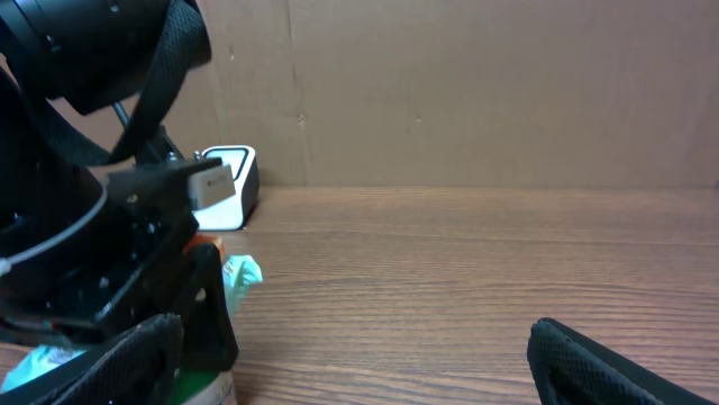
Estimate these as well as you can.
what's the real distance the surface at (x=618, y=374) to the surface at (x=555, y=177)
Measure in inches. around 23.5 inches
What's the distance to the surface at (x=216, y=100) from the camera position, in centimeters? around 60.7 centimeters
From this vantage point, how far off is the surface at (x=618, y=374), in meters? around 0.064 meters
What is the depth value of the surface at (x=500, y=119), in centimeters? around 56.1 centimeters
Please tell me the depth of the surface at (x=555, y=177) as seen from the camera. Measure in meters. around 0.587 meters
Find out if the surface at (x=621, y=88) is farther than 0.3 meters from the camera yep
